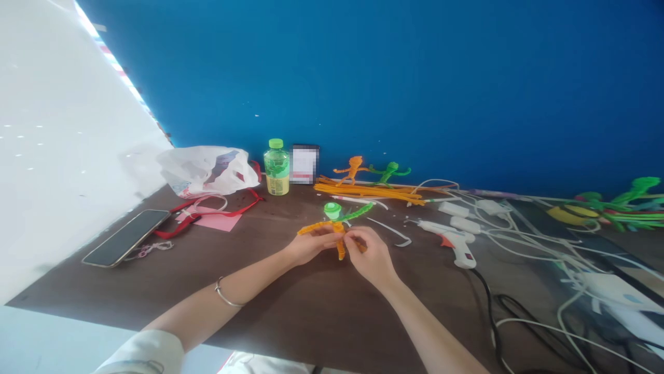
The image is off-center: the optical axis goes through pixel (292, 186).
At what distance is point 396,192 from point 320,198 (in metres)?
0.232

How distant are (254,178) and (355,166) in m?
0.284

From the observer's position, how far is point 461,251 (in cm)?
34.0

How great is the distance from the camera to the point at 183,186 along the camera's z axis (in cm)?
46.7

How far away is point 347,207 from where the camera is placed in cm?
45.7

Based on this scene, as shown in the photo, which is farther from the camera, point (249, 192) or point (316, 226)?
point (249, 192)

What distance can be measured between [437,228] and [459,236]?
39 mm

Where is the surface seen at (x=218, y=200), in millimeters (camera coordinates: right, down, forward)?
(-211, 53, 469)

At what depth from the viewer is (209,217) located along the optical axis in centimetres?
41.3

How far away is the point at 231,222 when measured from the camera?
40.4cm

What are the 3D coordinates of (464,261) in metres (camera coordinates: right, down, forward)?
(0.334, 0.193, 0.322)

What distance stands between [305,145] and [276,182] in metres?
0.158

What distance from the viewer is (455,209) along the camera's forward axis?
0.441 m

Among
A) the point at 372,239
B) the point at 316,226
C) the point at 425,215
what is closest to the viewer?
the point at 372,239

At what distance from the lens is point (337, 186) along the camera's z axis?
1.659ft

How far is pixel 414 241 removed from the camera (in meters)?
0.373

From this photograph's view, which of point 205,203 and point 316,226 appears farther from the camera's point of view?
point 205,203

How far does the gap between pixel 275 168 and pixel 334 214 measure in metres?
0.191

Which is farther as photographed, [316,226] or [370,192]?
[370,192]

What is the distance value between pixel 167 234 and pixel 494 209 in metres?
0.840

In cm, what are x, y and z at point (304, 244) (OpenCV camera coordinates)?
(2.1, 13.7, 29.5)

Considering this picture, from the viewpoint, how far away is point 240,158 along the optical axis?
0.357m

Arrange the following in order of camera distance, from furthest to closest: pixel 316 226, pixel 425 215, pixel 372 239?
pixel 425 215
pixel 316 226
pixel 372 239
